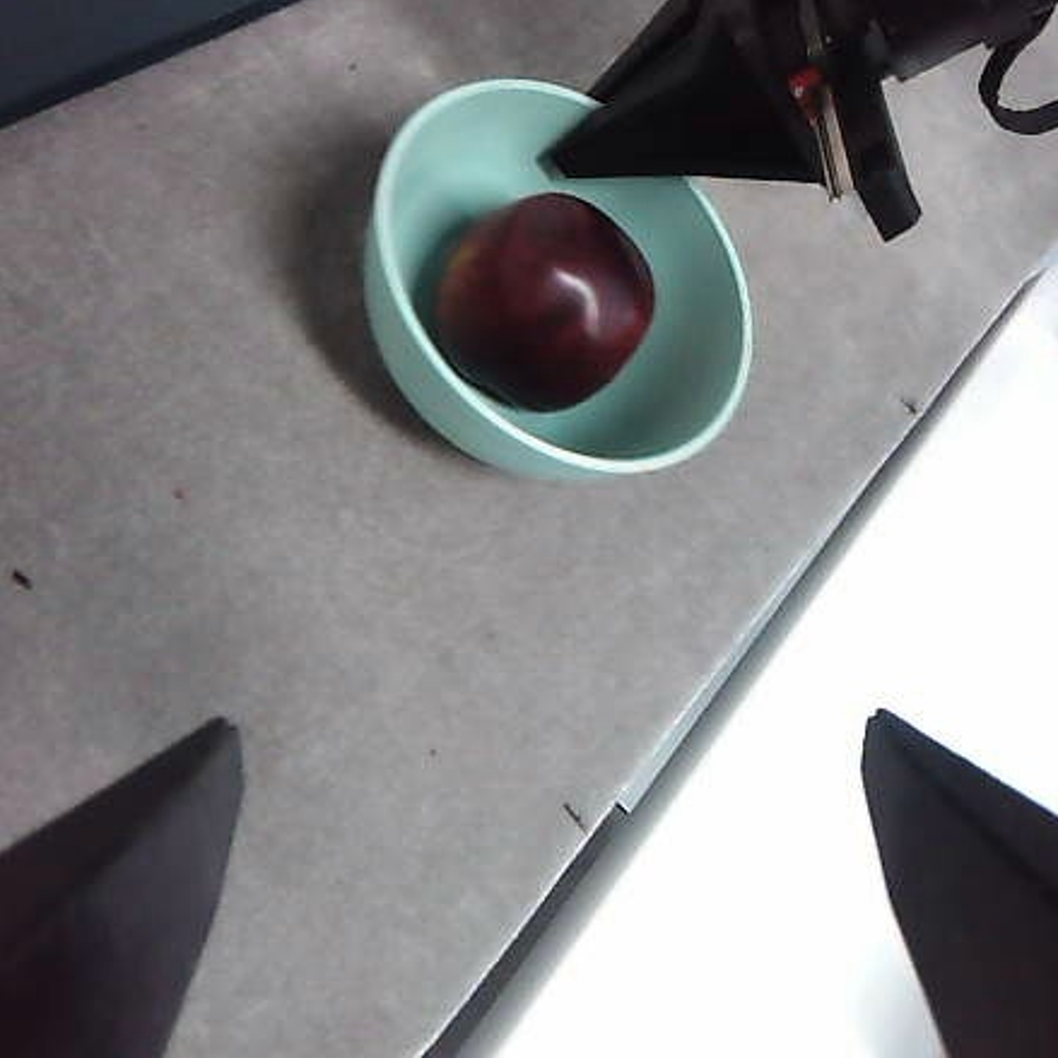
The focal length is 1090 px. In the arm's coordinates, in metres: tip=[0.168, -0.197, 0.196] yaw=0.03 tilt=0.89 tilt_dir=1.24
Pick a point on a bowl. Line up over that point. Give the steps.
Bowl: at (471, 153)
Spot straight below the gripper: (276, 893)
Error right in the image ≈ 0.029 m
Error up in the image ≈ 0.210 m
Image right, in the arm's axes = (cos(yaw), sin(yaw)) = (cos(0.03), sin(0.03)) = (1.000, 0.030)
Image up, in the arm's axes = (-sin(yaw), cos(yaw)) = (-0.030, 1.000)
Move = error right × image right + error up × image up = 0.029 × (1.000, 0.030) + 0.210 × (-0.030, 1.000) = (0.023, 0.211) m
New position = tip + move = (0.168, -0.197) + (0.023, 0.211) = (0.191, 0.014) m
Length of the move = √(0.023² + 0.211²) = 0.212 m
Lined up before moving (within 0.02 m)? 0.212 ≥ 0.02, so no
